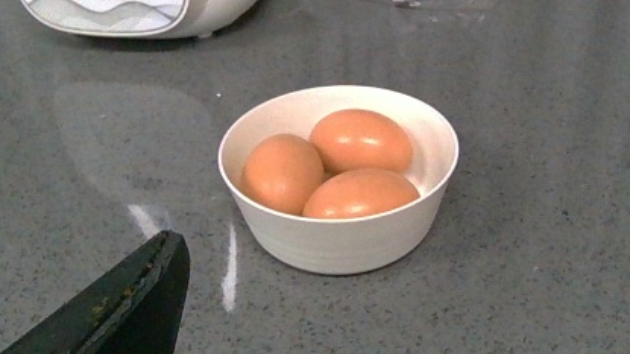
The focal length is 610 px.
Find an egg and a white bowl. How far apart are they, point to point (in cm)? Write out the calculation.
Egg: pixel (283, 173), depth ≈ 29.7 cm
White bowl: pixel (369, 242), depth ≈ 27.2 cm
Difference in the image plane ≈ 5.1 cm
Depth difference = 29.7 - 27.2 = 2.5 cm
Straight-line distance = √(difference in the image plane² + depth difference²) = √(5.1² + 2.5²) = 5.7 cm
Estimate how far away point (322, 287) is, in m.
0.285
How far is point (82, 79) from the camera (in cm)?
47.6
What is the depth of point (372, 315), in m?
0.271
